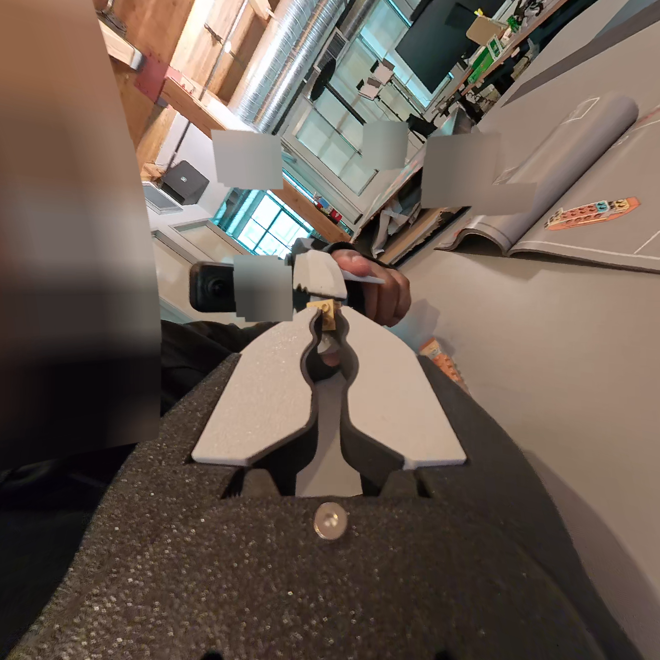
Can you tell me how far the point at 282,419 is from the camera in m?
0.073

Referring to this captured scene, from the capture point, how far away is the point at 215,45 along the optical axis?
143.10 inches

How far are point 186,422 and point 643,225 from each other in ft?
0.773

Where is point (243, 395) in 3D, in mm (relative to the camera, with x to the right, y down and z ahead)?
(-25, 19, 79)

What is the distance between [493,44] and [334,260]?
3910 millimetres

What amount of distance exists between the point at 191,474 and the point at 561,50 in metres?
0.816

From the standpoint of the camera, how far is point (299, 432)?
6.9 centimetres

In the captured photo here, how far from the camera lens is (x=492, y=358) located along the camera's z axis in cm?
18.3

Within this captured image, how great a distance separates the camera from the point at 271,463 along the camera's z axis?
6.6 cm

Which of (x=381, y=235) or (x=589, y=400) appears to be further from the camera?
(x=381, y=235)

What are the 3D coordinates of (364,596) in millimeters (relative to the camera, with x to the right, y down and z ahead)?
(5, 40, 41)

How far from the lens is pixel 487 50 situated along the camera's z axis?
2.722 meters

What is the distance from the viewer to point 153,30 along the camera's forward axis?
7.860 ft

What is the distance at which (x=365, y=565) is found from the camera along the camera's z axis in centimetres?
4.5

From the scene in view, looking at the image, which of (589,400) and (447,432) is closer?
(447,432)

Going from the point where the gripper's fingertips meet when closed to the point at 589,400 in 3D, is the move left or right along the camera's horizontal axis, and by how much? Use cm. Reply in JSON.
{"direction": "right", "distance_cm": 11.6}

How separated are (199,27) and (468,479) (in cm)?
409.6

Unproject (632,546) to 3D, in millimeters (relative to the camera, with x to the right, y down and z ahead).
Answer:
(97, 70, 89)

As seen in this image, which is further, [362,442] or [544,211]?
[544,211]

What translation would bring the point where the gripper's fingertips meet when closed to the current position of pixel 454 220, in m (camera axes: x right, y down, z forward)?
(0.179, -0.147, 0.252)

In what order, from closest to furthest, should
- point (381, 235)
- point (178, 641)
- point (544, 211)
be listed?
1. point (178, 641)
2. point (544, 211)
3. point (381, 235)

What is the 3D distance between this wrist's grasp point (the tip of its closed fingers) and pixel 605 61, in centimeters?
48.2

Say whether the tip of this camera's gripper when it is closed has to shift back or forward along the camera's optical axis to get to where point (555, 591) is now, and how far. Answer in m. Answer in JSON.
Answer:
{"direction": "back", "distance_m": 0.102}

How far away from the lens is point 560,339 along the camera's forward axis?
0.153 meters

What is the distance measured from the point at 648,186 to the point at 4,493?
18.89 inches

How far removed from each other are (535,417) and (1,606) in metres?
0.334

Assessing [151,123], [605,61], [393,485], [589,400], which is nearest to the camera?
[393,485]
